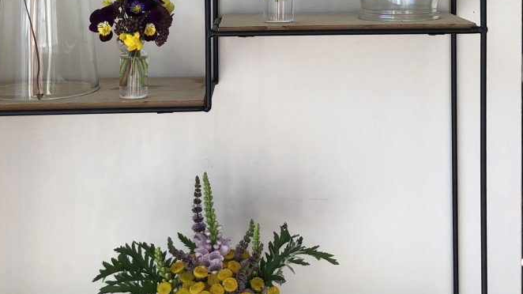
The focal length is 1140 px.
> How far is it from the black metal wall shelf at pixel (195, 97) over to the flower arrangement at pixel (208, 269)? Answer in a sentence.
The black metal wall shelf at pixel (195, 97) and the flower arrangement at pixel (208, 269) are 145 mm apart.
> Tell me the distance from the viewpoint to the flower arrangement at pixel (208, 269). Answer in a sentence.
The photo places the flower arrangement at pixel (208, 269) at a depth of 953 mm.
